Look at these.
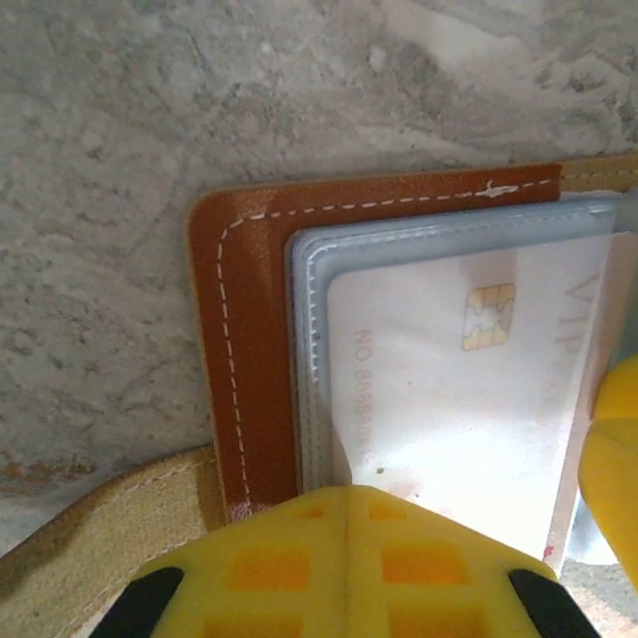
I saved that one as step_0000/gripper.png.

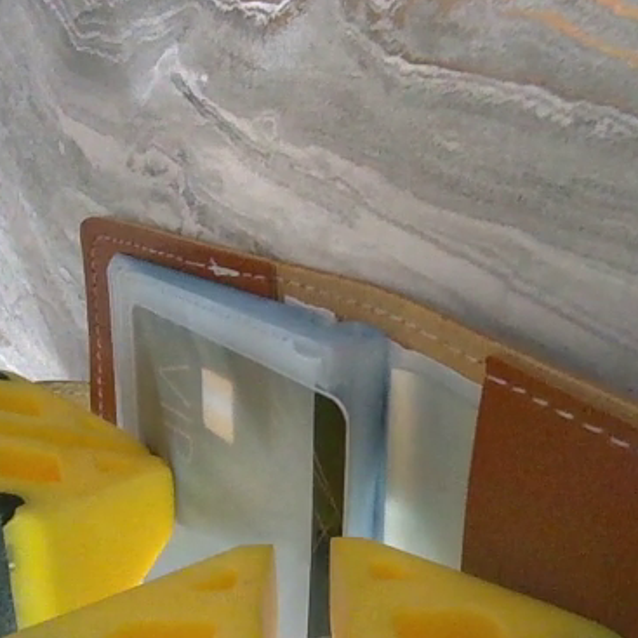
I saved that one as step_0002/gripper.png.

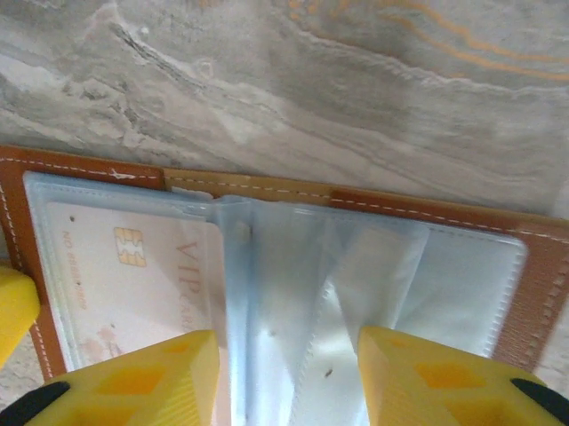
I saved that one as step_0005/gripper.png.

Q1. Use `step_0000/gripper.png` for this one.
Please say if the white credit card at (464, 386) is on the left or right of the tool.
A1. Right.

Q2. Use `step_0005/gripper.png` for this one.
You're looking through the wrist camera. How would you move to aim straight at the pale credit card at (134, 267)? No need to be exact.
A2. 5 centimetres left, 1 centimetre up.

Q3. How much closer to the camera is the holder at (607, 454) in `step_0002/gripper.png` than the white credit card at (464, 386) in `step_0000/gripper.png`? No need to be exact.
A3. 2 centimetres.

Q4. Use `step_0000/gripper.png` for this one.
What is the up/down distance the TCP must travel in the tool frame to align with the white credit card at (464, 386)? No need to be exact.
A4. 2 centimetres up.

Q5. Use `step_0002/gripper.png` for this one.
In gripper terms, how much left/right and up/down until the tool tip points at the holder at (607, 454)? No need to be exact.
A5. 3 centimetres right, 3 centimetres up.

